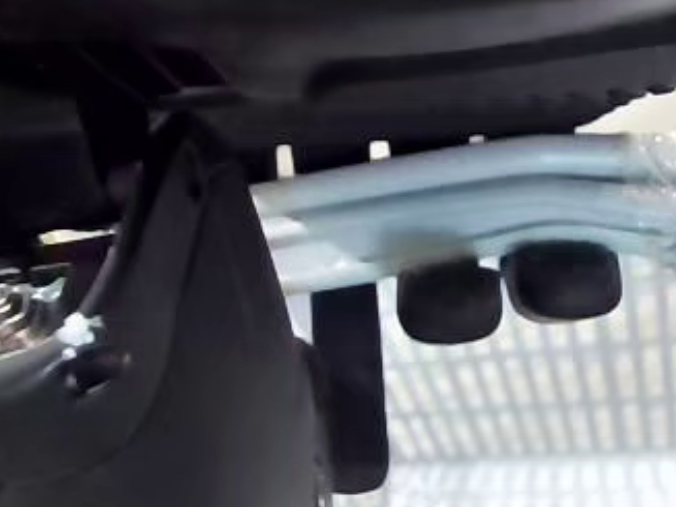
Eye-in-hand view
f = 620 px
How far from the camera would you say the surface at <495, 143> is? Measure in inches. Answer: About 3.9 inches.
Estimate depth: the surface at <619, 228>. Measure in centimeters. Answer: About 10.5 centimeters.
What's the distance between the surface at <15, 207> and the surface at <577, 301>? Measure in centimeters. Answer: About 9.2 centimeters.
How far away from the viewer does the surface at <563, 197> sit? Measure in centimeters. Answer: About 10.2 centimeters.
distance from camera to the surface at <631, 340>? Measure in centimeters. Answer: About 36.6 centimeters.
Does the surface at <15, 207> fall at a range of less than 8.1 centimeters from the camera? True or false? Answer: True.
